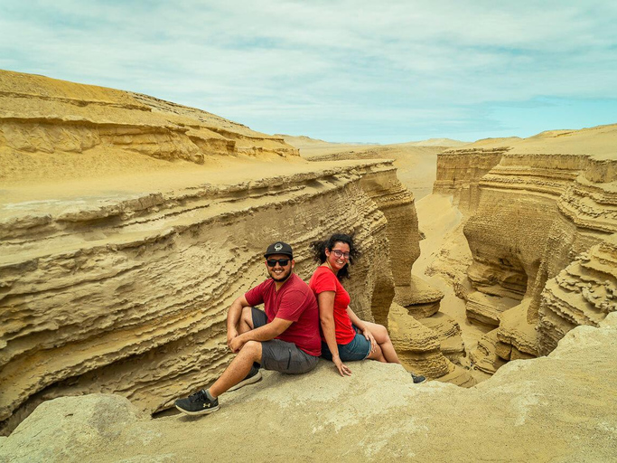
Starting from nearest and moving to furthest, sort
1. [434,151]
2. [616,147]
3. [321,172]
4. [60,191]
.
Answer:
[60,191], [321,172], [616,147], [434,151]

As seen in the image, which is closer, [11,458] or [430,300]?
[11,458]

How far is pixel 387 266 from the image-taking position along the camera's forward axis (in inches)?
408

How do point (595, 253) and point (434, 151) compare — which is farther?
point (434, 151)

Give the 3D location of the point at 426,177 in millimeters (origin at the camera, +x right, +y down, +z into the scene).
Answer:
(12781, -5800, 46415)

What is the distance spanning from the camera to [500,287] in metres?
14.5

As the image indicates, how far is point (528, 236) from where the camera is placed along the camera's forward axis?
1253 centimetres

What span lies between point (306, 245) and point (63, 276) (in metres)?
3.80

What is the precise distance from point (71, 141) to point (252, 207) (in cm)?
329

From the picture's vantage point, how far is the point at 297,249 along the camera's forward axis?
6720 millimetres

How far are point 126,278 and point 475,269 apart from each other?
531 inches

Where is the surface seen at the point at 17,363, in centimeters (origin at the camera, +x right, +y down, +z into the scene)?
(-228, 104, 344)

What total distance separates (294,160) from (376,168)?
289 cm

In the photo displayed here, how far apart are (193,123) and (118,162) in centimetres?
387

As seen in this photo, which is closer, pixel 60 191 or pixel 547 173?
pixel 60 191

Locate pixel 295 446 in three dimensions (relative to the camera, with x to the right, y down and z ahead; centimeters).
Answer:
(-7, 128, 258)

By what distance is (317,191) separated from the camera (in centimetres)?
779

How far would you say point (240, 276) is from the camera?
5419 mm

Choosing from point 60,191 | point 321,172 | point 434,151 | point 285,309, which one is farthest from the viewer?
point 434,151

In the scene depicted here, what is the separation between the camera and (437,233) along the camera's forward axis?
22403 millimetres

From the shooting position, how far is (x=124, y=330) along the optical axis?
4017 millimetres

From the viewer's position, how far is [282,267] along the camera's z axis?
10.7ft

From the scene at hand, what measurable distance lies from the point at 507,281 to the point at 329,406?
43.0ft
